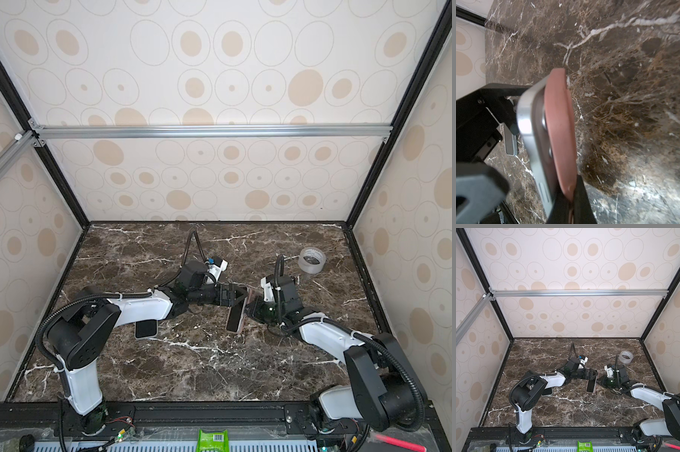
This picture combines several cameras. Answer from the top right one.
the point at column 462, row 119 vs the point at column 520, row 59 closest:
the point at column 462, row 119
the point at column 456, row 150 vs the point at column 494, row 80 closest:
the point at column 456, row 150
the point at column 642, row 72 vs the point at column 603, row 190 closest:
the point at column 642, row 72
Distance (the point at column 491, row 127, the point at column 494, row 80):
438 mm
